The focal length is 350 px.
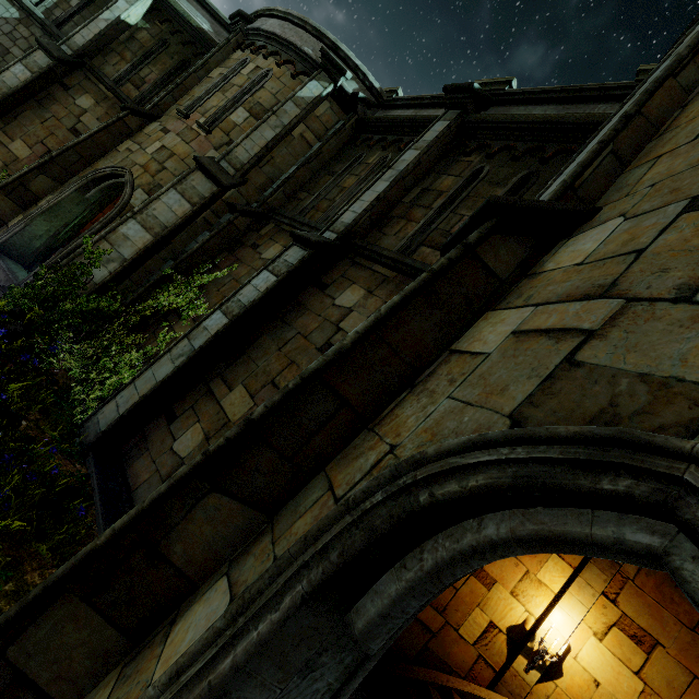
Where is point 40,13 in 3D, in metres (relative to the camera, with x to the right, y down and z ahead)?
(-10.22, -11.13, 11.58)

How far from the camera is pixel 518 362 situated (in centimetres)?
188

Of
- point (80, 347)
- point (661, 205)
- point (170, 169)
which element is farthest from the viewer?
point (170, 169)

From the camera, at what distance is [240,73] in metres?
9.88

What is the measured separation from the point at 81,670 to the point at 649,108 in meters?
6.12

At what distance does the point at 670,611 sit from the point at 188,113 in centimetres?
1606

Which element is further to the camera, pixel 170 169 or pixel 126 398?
pixel 170 169

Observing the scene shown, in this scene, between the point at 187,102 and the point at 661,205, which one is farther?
the point at 187,102

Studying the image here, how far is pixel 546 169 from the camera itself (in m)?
5.82

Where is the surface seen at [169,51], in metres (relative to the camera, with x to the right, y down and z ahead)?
(-6.27, -10.38, 12.19)

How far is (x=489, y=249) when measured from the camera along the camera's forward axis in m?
2.78

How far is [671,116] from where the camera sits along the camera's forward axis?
3102 millimetres

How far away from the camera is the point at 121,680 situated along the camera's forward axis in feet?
6.91

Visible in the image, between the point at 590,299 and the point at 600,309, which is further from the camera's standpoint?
the point at 590,299

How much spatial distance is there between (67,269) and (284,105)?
6.60 m

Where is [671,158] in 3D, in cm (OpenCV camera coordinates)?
(234, -138, 254)

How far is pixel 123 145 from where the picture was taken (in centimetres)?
994

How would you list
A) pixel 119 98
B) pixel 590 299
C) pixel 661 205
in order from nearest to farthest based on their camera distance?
1. pixel 590 299
2. pixel 661 205
3. pixel 119 98

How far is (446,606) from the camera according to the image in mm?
7180

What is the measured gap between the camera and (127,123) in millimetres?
9969

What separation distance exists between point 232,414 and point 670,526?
5.18 m

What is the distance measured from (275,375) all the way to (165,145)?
7.92 meters

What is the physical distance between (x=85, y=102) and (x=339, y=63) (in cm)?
894
